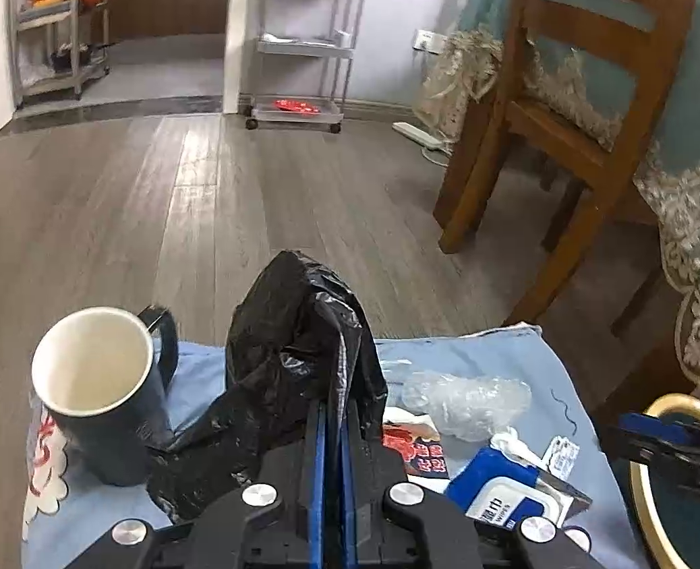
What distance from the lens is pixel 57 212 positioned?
87.0 cm

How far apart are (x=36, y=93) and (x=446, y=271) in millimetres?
2071

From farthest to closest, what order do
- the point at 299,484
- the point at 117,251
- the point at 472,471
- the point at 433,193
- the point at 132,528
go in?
the point at 433,193 > the point at 117,251 > the point at 472,471 > the point at 299,484 > the point at 132,528

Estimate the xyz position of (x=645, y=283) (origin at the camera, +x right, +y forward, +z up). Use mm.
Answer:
(692, 792, 16)

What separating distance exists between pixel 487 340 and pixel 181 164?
1.026 m

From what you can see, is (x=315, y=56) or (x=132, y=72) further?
(x=132, y=72)

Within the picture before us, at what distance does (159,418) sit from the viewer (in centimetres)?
24.2

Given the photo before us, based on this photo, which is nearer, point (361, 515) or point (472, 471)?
point (361, 515)

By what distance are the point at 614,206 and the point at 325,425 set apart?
24.52 inches

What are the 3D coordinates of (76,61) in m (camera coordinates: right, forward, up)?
(-1.265, 1.438, 1.089)

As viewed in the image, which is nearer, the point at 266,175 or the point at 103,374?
the point at 103,374

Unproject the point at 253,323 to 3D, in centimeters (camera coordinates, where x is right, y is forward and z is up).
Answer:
(-3.3, 14.1, -1.3)

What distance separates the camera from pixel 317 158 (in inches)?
49.61

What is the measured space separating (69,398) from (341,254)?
719 mm

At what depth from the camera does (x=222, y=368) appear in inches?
13.13

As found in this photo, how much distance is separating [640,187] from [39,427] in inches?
31.08

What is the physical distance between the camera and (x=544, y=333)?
83.4 cm

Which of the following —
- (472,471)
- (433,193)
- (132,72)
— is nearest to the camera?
(472,471)

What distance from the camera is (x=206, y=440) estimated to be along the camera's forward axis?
0.141m

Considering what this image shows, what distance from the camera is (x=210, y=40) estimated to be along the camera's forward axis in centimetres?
264.5

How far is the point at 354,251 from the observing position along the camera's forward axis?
0.925m

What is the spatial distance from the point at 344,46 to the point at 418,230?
73.9 cm

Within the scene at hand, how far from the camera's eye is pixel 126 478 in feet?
0.783
